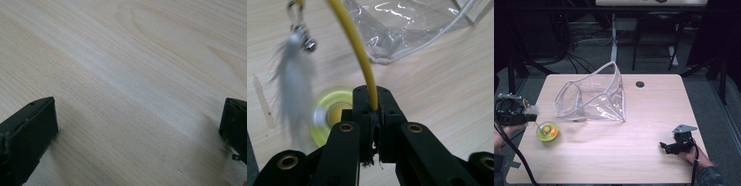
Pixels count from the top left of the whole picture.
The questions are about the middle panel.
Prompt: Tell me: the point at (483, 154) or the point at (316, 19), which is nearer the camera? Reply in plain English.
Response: The closer one is the point at (483, 154).

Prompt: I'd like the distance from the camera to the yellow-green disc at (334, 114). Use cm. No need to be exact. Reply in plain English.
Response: Its depth is about 25 cm.

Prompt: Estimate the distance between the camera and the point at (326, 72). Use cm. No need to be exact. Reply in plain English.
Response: About 29 cm from the camera.

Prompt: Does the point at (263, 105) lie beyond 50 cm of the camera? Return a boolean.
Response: False

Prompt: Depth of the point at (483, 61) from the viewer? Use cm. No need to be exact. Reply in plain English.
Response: The depth is 36 cm.

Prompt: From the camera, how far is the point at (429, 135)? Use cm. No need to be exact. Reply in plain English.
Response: About 7 cm from the camera.

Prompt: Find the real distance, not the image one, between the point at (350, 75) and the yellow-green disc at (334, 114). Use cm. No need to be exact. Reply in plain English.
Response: Estimated: 7 cm.

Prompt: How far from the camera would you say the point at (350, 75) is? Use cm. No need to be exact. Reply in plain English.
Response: 29 cm.

